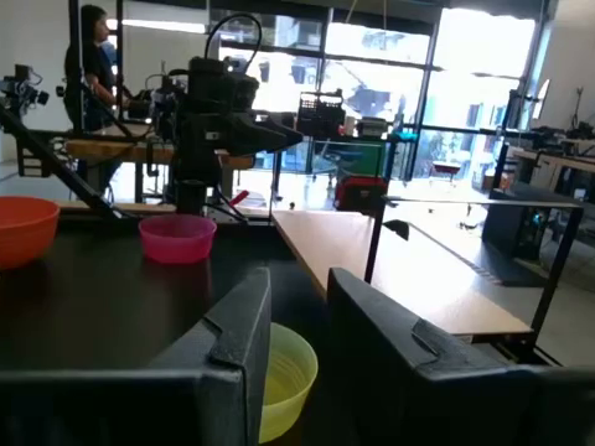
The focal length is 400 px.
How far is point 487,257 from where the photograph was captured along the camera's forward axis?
3.640 meters

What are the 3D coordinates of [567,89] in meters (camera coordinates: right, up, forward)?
(2.553, 1.266, 4.001)

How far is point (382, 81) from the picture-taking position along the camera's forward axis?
4.092 m

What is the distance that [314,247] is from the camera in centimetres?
63.2

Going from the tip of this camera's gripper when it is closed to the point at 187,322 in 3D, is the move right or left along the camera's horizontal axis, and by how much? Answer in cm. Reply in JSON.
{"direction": "left", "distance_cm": 12.2}

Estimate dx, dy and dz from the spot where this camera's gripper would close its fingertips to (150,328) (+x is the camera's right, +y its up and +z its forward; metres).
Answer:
(-0.156, -0.091, 0.300)

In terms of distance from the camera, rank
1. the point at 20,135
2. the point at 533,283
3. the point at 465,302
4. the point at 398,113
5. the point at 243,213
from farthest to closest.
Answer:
the point at 398,113 → the point at 533,283 → the point at 243,213 → the point at 20,135 → the point at 465,302

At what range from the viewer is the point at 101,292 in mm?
466

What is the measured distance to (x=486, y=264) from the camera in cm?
344.8

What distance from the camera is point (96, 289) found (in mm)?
470

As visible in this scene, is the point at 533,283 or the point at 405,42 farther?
the point at 405,42

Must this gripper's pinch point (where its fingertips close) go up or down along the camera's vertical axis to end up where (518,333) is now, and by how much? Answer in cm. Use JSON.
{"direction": "down", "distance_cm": 10.0}

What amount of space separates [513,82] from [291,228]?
179.83 inches

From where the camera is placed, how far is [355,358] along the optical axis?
0.086m

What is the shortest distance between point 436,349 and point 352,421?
295 mm

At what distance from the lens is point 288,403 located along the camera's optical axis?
26.3 cm

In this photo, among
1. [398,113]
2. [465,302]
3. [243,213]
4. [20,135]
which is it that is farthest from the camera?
[398,113]

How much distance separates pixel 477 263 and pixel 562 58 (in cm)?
226.3

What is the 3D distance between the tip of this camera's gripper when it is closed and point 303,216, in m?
0.691

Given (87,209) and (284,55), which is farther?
(284,55)

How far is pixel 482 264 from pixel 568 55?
7.432ft

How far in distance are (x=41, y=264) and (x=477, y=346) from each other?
0.547 m

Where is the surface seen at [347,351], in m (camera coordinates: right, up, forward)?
(0.011, -0.028, 0.090)

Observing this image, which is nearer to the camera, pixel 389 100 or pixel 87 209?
pixel 87 209

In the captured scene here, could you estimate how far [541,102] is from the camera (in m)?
4.120

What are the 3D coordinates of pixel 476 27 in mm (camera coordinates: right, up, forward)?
(1791, 1961, 4172)

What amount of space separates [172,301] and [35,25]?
401.6 cm
